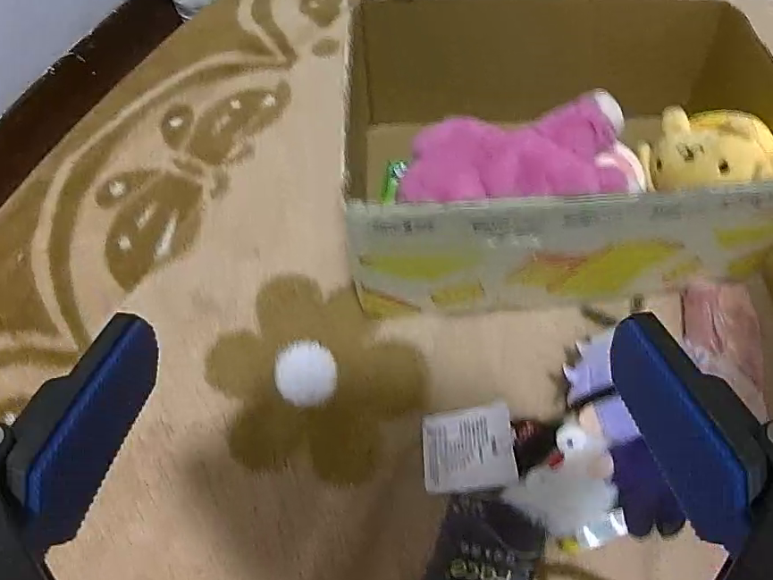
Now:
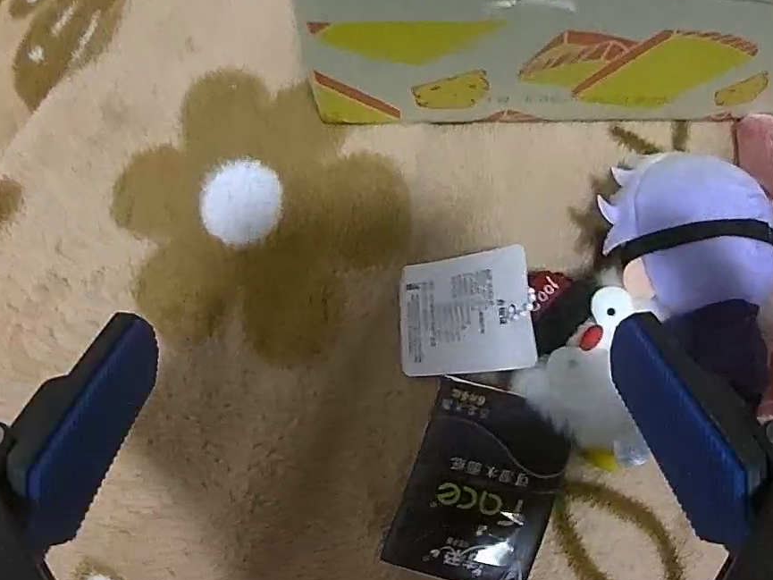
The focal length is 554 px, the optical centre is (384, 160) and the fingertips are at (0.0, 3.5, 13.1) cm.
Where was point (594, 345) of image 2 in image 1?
[559, 465]
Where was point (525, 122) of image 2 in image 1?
[513, 311]
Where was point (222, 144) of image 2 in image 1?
[289, 330]
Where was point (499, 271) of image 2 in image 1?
[491, 419]
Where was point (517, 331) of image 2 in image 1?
[505, 459]
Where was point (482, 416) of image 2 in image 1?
[481, 516]
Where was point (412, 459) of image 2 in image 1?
[432, 547]
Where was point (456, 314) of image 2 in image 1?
[462, 449]
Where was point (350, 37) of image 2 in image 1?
[386, 264]
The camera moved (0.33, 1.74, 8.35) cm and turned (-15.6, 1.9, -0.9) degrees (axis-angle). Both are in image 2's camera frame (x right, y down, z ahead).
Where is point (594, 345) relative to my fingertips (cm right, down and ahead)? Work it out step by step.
Same point in image 1: (559, 465)
Lens distortion: too large to triangulate
Depth ≈ 15.2 cm
Right of the camera ≈ 6.4 cm
Down from the camera ≈ 5.6 cm
Offset = (right, down, depth) - fingertips = (6.4, 5.6, 15.2) - (0.0, 3.5, 13.1) = (6.4, 2.1, 2.1) cm
Between the fingers? no
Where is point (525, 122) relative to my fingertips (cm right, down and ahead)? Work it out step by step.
Same point in image 1: (513, 311)
Lens distortion: too large to triangulate
Depth ≈ 22.2 cm
Right of the camera ≈ 5.8 cm
Down from the camera ≈ -1.5 cm
Offset = (right, down, depth) - fingertips = (5.8, -1.5, 22.2) - (0.0, 3.5, 13.1) = (5.8, -5.0, 9.1) cm
Between the fingers? no
